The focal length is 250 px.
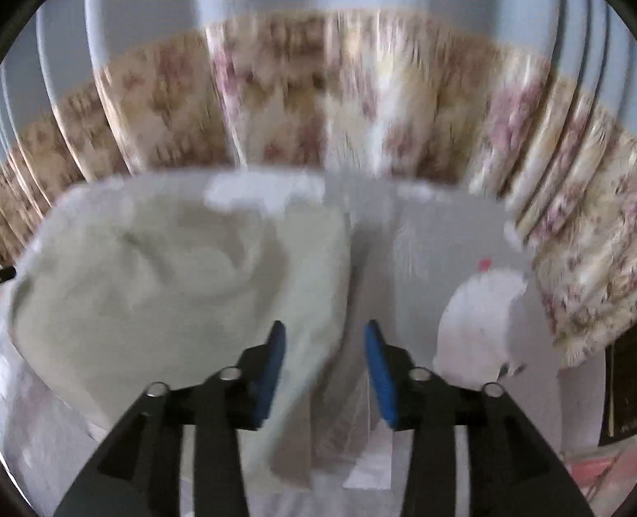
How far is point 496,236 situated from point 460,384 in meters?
0.208

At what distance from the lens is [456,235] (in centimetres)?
28.0

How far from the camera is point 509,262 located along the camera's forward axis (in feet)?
0.829

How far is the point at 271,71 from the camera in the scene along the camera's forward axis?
11.90 inches

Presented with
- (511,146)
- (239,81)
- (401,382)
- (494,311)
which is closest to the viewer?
(401,382)

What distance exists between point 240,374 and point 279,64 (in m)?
0.400

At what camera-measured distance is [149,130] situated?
1.159 feet

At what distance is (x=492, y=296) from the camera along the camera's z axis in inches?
8.95

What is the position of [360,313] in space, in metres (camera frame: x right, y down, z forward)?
(0.038, 0.050, 0.226)

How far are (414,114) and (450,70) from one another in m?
0.134

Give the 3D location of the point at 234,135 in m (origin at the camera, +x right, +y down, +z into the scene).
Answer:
(-0.149, -0.216, 0.392)

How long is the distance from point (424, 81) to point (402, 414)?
337mm

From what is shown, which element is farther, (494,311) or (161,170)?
(161,170)

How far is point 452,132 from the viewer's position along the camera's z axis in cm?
37.2

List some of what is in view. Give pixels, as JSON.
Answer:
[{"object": "garment", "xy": [166, 286]}]

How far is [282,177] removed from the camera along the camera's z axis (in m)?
0.356

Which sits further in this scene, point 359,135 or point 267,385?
point 359,135

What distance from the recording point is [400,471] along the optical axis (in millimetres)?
140
